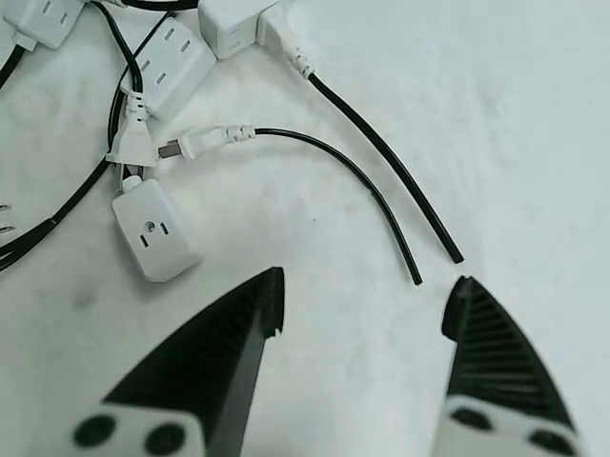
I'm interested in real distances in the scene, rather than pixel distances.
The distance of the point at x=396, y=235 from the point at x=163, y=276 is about 4.8 in.
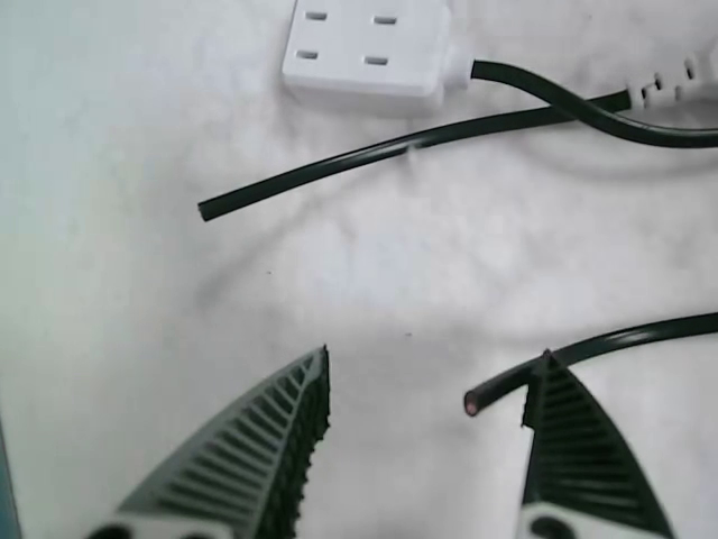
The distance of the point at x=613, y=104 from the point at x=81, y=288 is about 7.2 in.
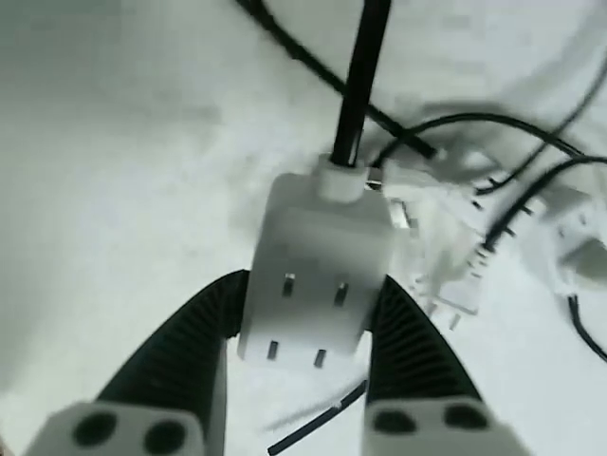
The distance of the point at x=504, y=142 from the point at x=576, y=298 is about 4.4 in.
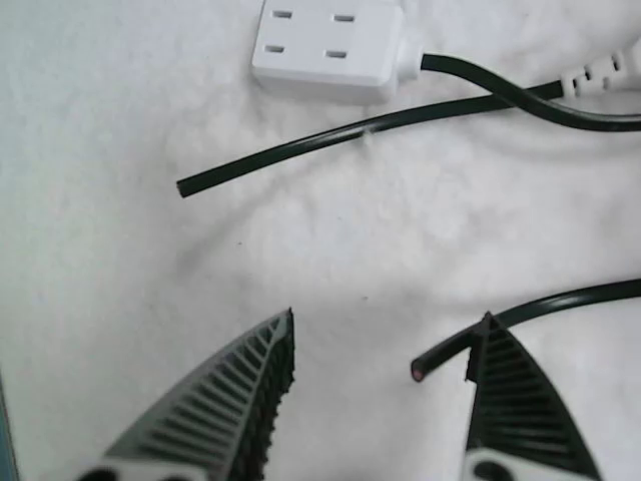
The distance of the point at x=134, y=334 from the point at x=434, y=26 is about 6.1 in.
